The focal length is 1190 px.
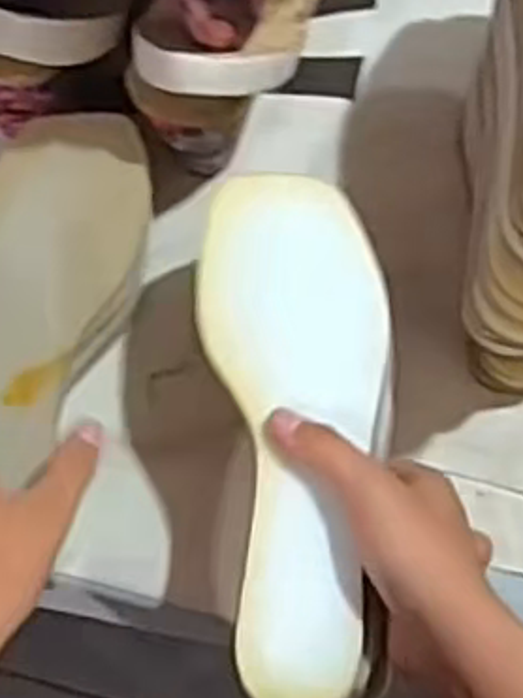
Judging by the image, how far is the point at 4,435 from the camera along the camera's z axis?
54.9cm

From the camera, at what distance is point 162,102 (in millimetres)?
583

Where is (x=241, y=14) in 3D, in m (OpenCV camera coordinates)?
(-0.009, -0.151, 0.526)

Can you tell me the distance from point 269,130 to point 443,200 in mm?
110

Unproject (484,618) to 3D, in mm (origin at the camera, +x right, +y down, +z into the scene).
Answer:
(83, 100, 449)

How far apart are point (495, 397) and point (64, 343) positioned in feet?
0.750

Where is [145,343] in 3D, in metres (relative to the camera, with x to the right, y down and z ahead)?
(-0.060, -0.003, 0.627)

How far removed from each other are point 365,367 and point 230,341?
6.2cm

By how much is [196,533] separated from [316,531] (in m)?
0.117

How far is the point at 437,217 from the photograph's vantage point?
0.656 m

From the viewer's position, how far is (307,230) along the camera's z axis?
0.540 m

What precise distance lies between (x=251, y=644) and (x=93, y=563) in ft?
0.441

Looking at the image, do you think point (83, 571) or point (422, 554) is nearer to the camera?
point (422, 554)

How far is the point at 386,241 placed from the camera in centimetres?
65.0

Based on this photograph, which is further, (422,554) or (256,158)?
(256,158)

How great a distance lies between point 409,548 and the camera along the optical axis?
1.537ft

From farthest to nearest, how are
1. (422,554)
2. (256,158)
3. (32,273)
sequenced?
1. (256,158)
2. (32,273)
3. (422,554)

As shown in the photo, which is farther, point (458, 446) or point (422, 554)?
point (458, 446)

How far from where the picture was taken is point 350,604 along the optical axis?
0.490 meters

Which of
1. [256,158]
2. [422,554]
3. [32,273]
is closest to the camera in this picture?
[422,554]

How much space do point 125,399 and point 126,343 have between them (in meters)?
0.030

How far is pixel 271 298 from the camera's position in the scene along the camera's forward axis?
53.6 centimetres

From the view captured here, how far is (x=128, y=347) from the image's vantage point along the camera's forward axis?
2.060 feet
